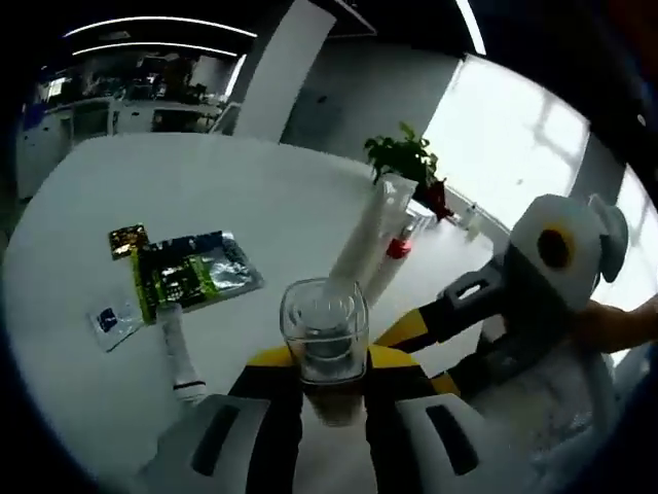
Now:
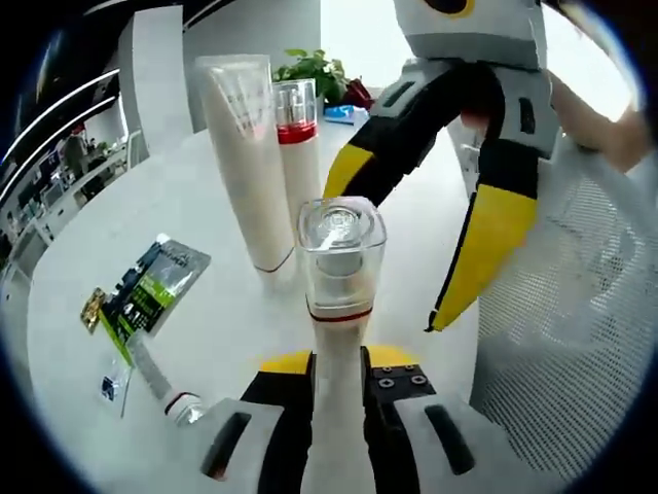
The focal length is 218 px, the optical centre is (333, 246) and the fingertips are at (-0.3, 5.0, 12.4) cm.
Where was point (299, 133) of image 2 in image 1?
[400, 252]
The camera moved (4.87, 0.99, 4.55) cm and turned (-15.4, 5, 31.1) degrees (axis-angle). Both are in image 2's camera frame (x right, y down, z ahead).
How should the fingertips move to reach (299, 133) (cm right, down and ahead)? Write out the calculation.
Same point in image 1: (400, 252)
Lens distortion: too large to triangulate
Depth by eye ~ 14.1 cm
Right of the camera ~ -2.4 cm
Down from the camera ~ -8.2 cm
Offset = (right, down, depth) - fingertips = (-2.4, -8.2, 14.1) - (-0.3, 5.0, 12.4) = (-2.1, -13.2, 1.7) cm
If I closed now, would that point be between the fingertips? no
